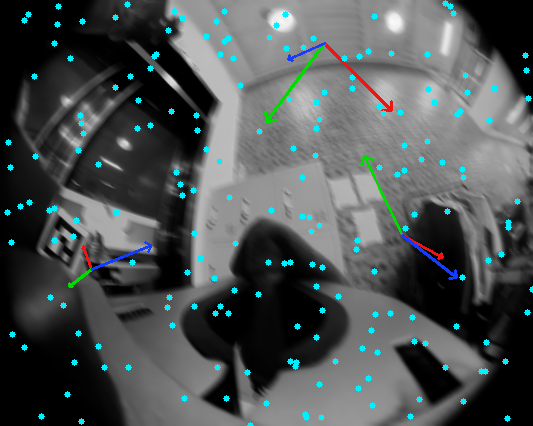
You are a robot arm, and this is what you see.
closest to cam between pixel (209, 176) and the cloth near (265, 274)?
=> The cloth near (265, 274)
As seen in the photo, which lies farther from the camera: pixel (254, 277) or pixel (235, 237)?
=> Pixel (235, 237)
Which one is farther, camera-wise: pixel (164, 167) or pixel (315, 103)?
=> Pixel (315, 103)
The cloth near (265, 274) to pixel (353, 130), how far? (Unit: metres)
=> Roughly 1.714 metres
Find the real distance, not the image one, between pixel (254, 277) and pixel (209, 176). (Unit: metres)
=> Roughly 1.244 metres
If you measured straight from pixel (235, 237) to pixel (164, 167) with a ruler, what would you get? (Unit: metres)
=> Roughly 0.865 metres
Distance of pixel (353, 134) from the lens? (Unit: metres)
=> Roughly 1.093 metres
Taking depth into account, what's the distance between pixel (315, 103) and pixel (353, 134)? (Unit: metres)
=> Roughly 0.813 metres
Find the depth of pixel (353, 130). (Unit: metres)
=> Roughly 1.104 metres
